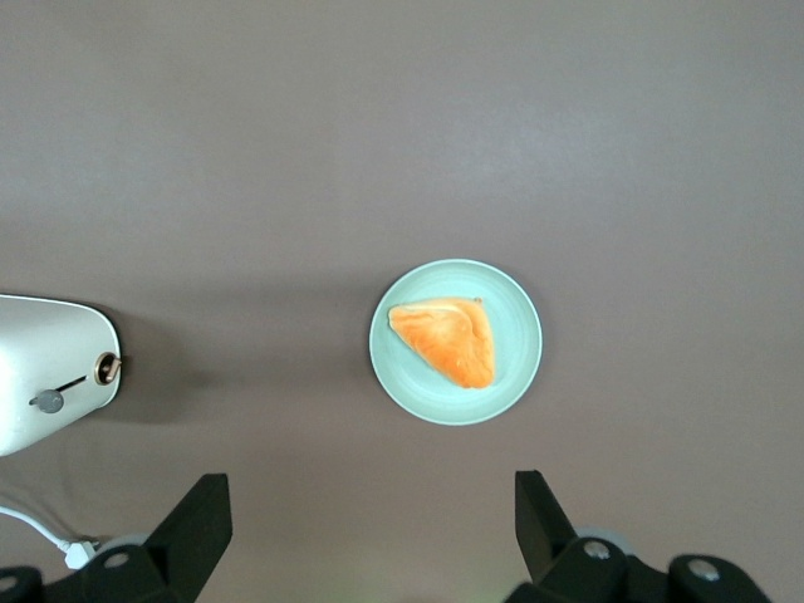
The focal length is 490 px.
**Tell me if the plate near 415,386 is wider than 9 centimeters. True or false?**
True

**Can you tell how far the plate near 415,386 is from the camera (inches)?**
Approx. 23.1 inches

